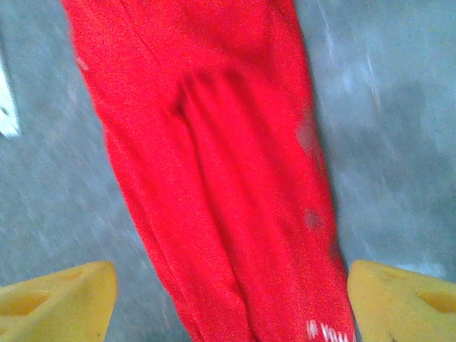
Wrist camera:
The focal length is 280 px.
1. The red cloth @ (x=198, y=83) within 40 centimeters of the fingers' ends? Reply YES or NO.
YES.
